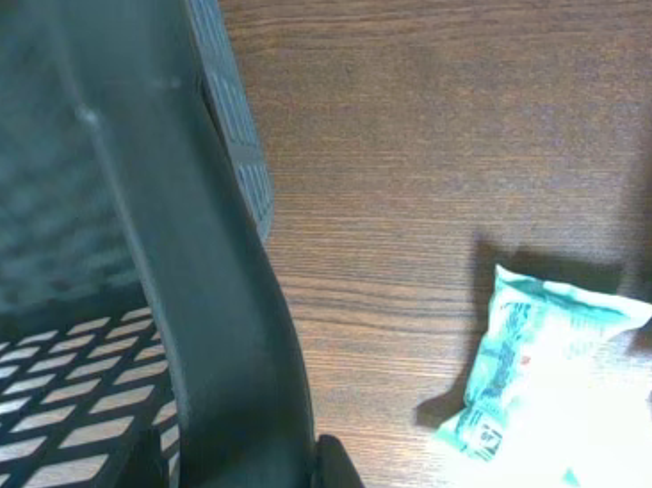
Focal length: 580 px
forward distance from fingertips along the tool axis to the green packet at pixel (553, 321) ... 7.6 in
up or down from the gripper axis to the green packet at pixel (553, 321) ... down
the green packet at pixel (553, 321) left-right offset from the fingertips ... right: 6.5 in
